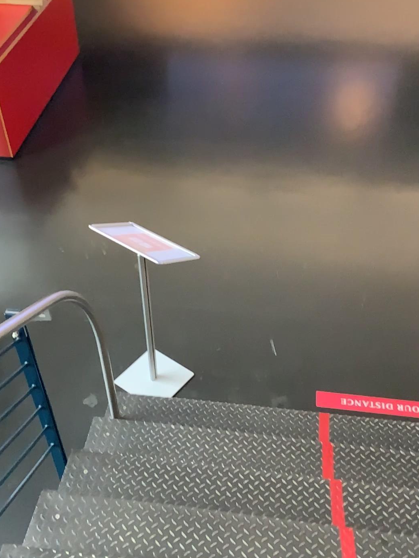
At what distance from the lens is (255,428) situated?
10.2ft

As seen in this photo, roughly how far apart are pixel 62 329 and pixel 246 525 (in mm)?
1888

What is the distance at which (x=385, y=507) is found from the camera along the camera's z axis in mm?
2462

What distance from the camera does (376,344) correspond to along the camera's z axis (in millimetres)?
3820

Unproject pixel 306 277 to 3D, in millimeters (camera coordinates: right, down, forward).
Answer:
(639, -7, 4245)

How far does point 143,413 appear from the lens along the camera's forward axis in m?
3.23

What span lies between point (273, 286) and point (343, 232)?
76 centimetres

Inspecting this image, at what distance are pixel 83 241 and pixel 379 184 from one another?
2309mm

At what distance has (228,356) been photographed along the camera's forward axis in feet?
12.4

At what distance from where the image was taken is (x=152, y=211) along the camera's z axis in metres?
4.70

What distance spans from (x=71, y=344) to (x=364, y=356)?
172 centimetres

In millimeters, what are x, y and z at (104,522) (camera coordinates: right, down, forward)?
(-383, 888, 2306)

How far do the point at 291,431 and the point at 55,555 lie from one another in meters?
1.36

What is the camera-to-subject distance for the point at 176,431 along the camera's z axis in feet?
9.88

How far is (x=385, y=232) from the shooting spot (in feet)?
15.0

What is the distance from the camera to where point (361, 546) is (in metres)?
2.22

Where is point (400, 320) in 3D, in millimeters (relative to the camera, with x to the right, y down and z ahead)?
(1167, 252, 3954)

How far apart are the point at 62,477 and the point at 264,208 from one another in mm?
2734
